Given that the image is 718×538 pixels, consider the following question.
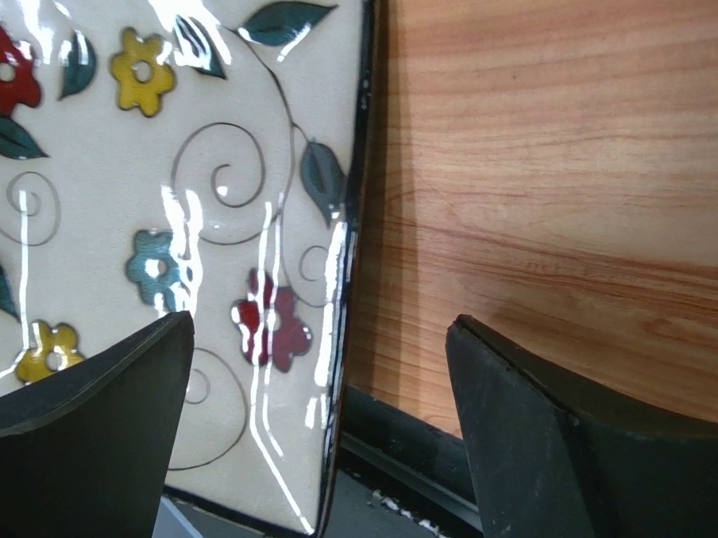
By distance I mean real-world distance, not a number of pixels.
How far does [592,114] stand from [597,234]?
0.029 metres

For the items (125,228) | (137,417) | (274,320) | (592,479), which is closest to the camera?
(592,479)

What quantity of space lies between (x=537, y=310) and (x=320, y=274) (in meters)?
0.072

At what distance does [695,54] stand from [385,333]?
119 millimetres

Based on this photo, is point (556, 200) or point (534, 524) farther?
point (556, 200)

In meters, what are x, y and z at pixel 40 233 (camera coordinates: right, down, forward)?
(-0.149, -0.017, 0.227)

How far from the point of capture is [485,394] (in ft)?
0.385

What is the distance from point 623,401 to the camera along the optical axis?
89 mm

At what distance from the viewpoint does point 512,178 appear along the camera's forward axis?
0.470 feet

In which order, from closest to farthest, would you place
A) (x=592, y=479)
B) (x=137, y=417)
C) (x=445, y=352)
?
(x=592, y=479)
(x=137, y=417)
(x=445, y=352)

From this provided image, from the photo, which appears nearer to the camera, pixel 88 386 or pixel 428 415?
pixel 88 386

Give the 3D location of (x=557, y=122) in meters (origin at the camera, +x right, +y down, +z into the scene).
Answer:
(0.050, -0.037, 0.132)

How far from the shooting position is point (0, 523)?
0.061 m

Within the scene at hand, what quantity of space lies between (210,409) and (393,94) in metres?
0.142

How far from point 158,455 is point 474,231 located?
10.5cm

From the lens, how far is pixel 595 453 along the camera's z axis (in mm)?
72

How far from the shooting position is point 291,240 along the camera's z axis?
0.182 meters

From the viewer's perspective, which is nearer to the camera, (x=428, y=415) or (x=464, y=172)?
(x=464, y=172)

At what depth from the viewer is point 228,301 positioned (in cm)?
19.8

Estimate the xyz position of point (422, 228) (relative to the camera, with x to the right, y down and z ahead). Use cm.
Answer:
(2.0, -1.3, 16.7)

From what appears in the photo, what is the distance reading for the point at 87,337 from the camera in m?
0.227

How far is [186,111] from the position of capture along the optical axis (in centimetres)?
19.2

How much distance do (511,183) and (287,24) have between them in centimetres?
9.2
